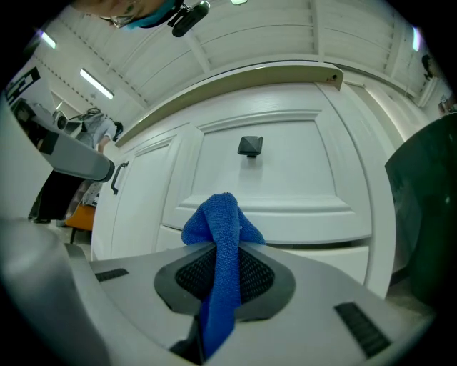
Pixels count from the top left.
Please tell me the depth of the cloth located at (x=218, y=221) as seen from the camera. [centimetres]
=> Around 9.6 centimetres
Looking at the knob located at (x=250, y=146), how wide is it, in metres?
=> Around 0.030 metres
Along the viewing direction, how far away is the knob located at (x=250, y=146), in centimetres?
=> Around 13.0 centimetres
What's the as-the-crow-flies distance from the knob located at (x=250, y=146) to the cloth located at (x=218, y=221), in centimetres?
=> Around 9.8 centimetres
